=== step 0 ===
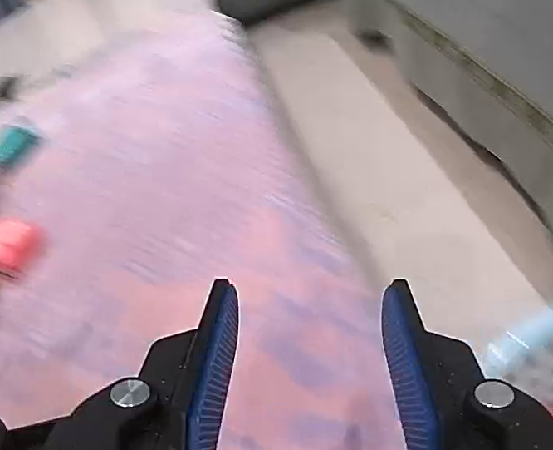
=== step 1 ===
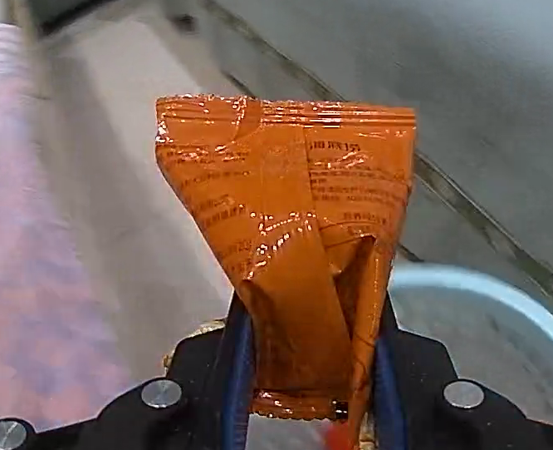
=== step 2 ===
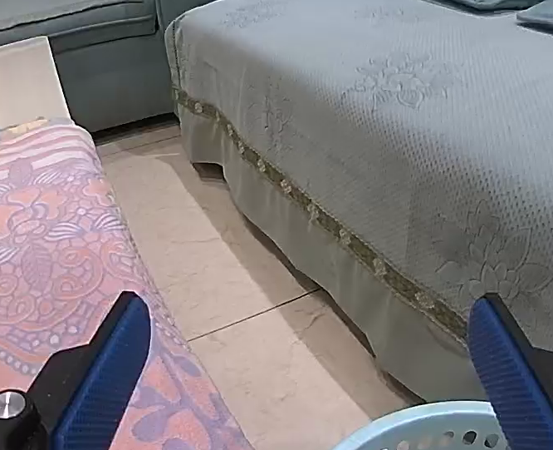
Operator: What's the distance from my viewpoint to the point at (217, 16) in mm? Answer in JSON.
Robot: {"estimate_mm": 982}
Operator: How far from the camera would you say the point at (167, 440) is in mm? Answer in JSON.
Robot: {"estimate_mm": 235}
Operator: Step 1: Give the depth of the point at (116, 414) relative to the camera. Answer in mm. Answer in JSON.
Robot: {"estimate_mm": 76}
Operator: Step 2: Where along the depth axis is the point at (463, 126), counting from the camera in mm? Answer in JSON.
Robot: {"estimate_mm": 487}
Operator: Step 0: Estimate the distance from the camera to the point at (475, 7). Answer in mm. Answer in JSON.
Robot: {"estimate_mm": 559}
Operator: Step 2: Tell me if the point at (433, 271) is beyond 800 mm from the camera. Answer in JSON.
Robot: {"estimate": false}
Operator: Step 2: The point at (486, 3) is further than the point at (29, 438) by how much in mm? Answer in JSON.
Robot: {"estimate_mm": 696}
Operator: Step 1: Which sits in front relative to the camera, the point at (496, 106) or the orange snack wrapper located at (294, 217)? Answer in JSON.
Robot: {"estimate": "orange snack wrapper located at (294, 217)"}
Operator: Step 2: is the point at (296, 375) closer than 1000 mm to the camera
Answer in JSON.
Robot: {"estimate": true}
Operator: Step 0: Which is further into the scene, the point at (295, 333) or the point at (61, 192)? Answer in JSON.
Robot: {"estimate": "point at (61, 192)"}
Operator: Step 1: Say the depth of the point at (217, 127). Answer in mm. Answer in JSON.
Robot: {"estimate_mm": 117}
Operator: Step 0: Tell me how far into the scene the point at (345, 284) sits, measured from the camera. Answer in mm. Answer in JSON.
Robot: {"estimate_mm": 262}
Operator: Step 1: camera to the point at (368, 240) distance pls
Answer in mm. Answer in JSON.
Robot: {"estimate_mm": 98}
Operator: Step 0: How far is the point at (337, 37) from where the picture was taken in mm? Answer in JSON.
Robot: {"estimate_mm": 1254}
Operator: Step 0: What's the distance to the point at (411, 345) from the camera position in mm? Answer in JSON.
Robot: {"estimate_mm": 96}
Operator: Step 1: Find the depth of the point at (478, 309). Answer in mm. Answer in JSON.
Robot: {"estimate_mm": 369}
